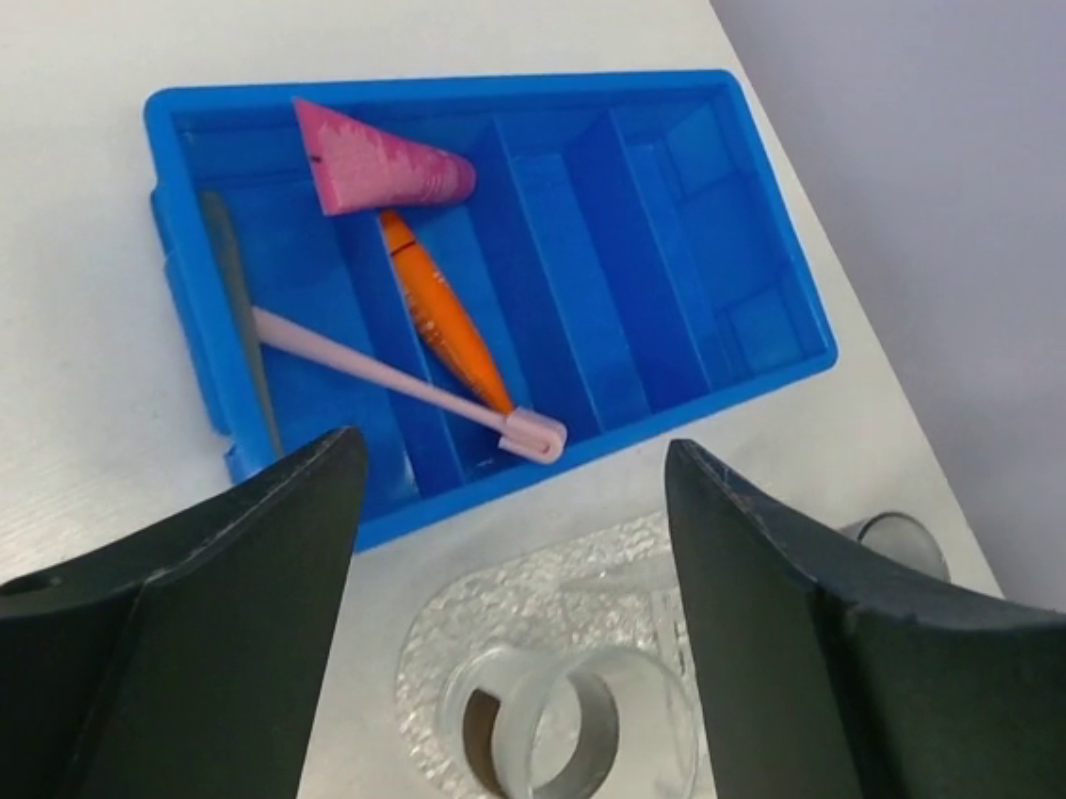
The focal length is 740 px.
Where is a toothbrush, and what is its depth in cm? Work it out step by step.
Location: (530, 434)
Endpoints: (257, 331), (564, 448)
Apparent size = sqrt((564 - 257)^2 + (448 - 331)^2) = 329 px
True size ≈ 15.2 cm
Distance = focal length * true size / apparent size = 740 * 15.2 / 329 = 34.2 cm
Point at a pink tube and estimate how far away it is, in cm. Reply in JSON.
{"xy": [366, 168], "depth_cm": 31.7}
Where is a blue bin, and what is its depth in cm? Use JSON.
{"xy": [622, 259], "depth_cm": 46.2}
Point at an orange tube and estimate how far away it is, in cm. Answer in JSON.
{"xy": [441, 321], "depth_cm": 38.4}
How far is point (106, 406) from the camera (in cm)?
33.1
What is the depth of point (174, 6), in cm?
38.8
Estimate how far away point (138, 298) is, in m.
0.35
